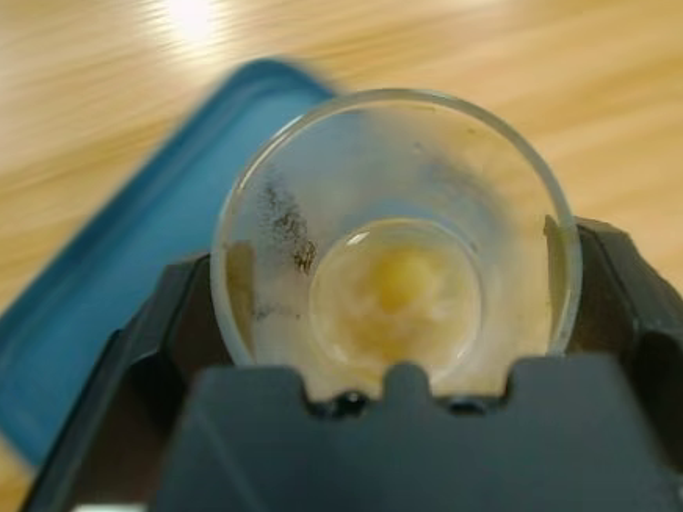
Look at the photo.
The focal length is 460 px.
Q1. Which is nearer to us in this shot, the surface at (426, 8) or the surface at (588, 212)? Tell me briefly.
A1. Should be the surface at (588, 212).

Q2. How much greater is the camera distance to the surface at (552, 96) than to the surface at (541, 490)? Tell me briefly.
A2. My estimate is 19.9 centimetres.

Q3. How far away from the viewer does the surface at (39, 293) sit? Tell me briefly.
A3. Close to 24.8 centimetres.

